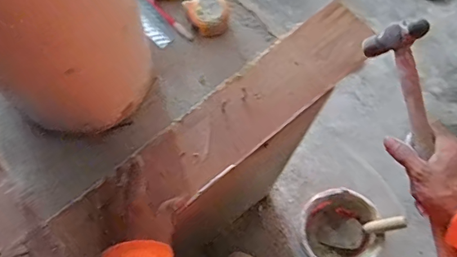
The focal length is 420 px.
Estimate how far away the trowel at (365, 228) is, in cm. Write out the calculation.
Edge pixels: (329, 247), (406, 219)
Physical size ≈ 24.2 cm
Size in pixels = √((406 − 329)² + (247 − 219)²) = 82 px
Distance = focal length × physical size ÷ size in pixels = 420 × 24.2 ÷ 82 = 124.0 cm
